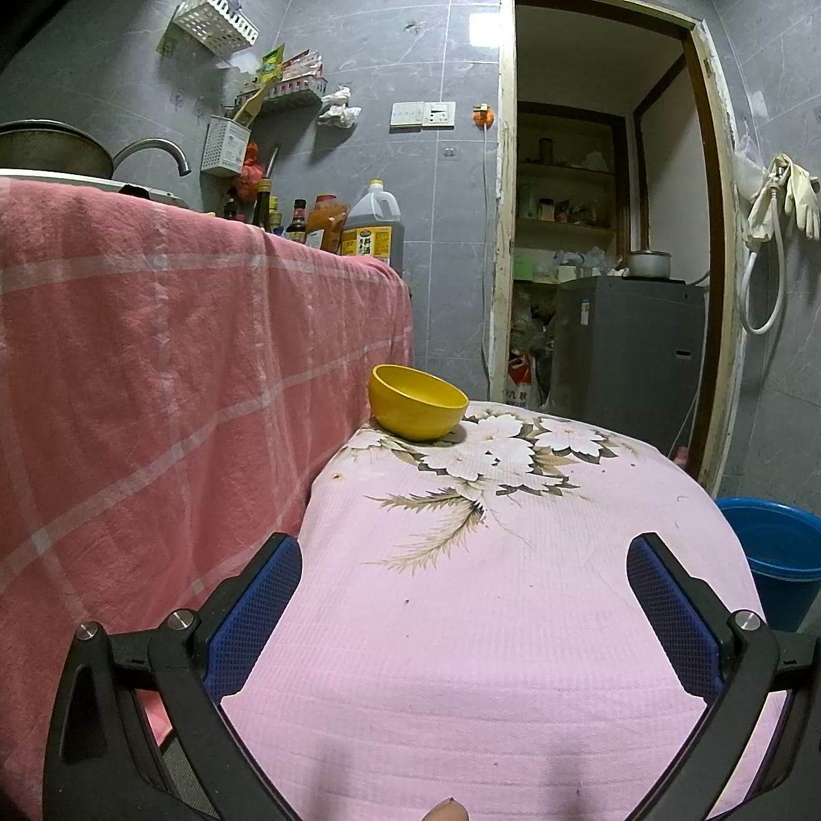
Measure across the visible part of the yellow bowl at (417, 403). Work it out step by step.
True size ≈ 12.5 cm
Edge pixels: (368, 387), (459, 423)
Apparent size = √((459 - 368)² + (423 - 387)²) = 98 px
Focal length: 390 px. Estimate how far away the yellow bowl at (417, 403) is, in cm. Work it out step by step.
Depth = focal length · true size / apparent size = 390 · 12.5 / 98 = 49.7 cm
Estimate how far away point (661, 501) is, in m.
0.399
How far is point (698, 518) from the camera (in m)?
0.362
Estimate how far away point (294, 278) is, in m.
0.304
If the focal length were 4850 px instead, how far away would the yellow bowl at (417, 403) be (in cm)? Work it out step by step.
Depth = focal length · true size / apparent size = 4850 · 12.5 / 98 = 618.6 cm
